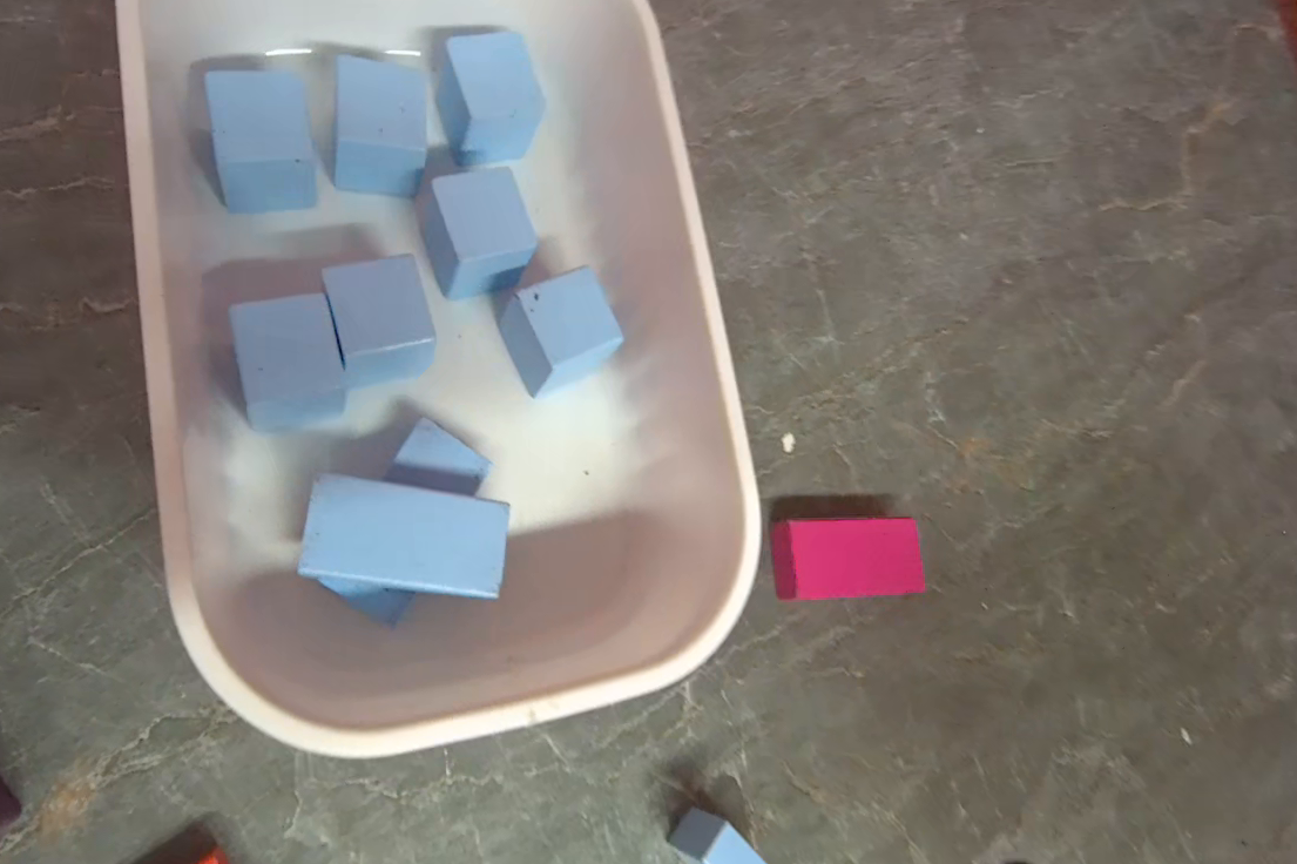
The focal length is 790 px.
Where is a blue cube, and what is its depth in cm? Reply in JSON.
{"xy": [380, 92], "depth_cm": 26.8}
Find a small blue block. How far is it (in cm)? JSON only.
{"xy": [263, 135], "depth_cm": 25.4}
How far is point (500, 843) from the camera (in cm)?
26.1
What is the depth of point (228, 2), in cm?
25.5
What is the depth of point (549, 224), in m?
0.31
